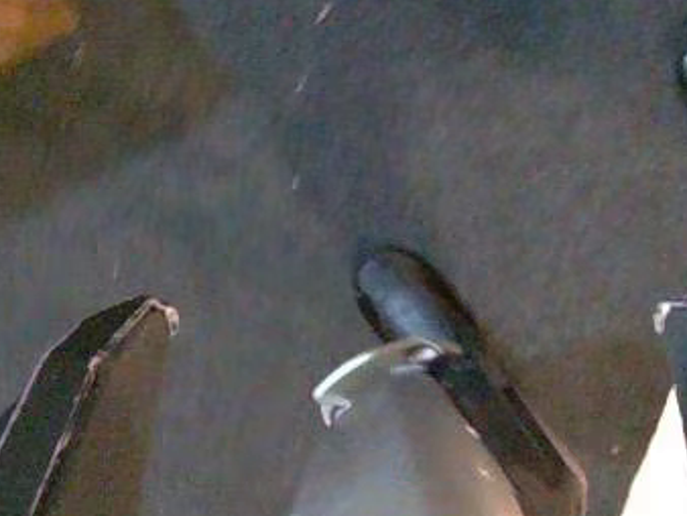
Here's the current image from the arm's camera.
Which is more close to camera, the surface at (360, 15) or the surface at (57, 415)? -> The surface at (57, 415).
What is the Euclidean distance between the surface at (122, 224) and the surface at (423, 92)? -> Approx. 10.4in.
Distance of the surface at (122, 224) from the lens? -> Approx. 26.3in.
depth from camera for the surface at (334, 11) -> Approx. 24.5in.
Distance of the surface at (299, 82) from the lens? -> Approx. 25.1in.
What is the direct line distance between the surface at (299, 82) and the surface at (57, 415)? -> Approx. 22.8in.
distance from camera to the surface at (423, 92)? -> Approx. 25.1in.
